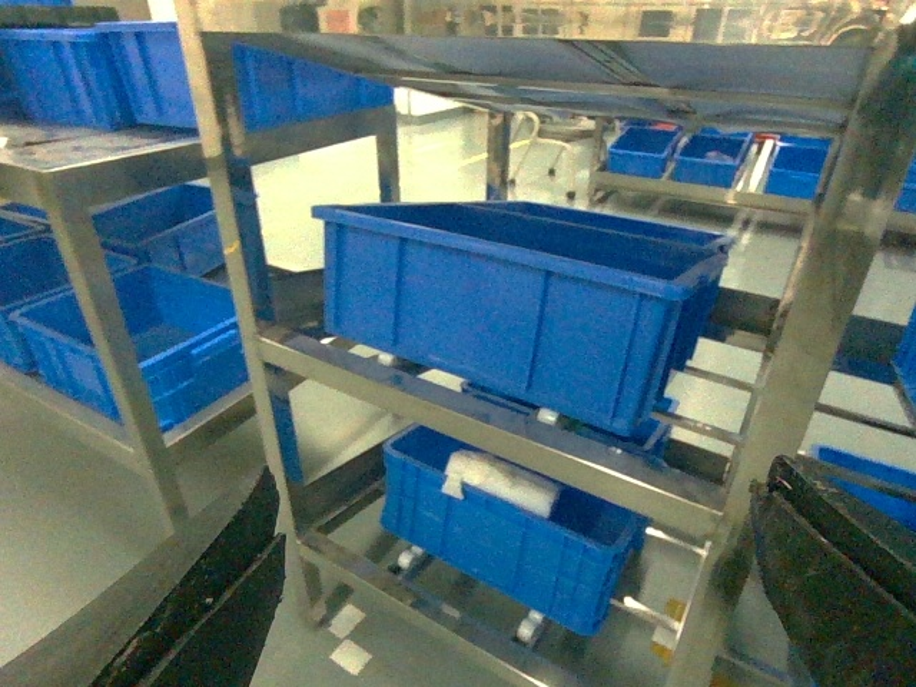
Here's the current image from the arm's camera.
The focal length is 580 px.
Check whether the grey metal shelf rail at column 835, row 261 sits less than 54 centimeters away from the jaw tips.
yes

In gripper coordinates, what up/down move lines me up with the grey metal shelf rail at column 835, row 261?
down: 7.0 centimeters

